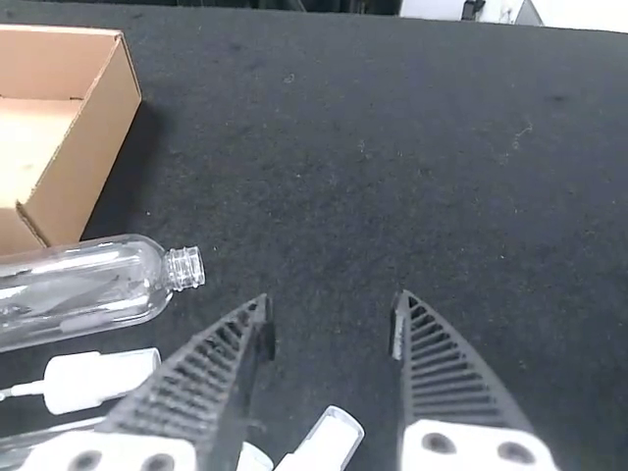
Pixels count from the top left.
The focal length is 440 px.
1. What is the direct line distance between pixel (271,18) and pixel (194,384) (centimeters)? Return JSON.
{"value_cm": 34.9}
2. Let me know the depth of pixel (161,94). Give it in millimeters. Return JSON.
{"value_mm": 311}
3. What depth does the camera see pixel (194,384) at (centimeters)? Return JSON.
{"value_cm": 9.3}
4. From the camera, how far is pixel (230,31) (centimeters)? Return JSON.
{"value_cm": 36.0}
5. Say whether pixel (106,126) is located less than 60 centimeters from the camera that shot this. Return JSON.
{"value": true}
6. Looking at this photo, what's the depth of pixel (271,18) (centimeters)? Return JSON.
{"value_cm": 37.3}
